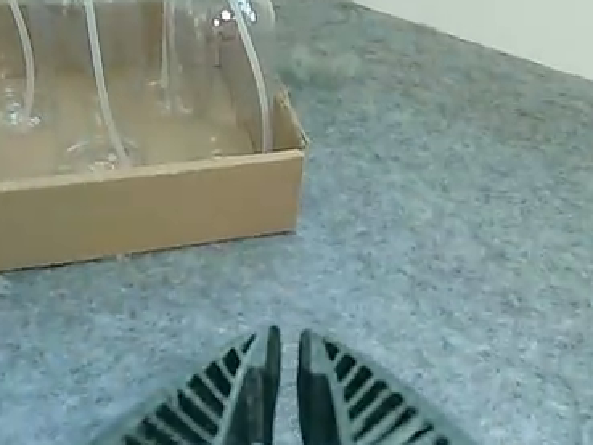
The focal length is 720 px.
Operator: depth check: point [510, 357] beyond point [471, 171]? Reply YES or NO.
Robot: NO
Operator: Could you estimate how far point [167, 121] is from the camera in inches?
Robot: 14.3 inches
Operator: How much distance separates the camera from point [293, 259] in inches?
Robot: 11.6 inches
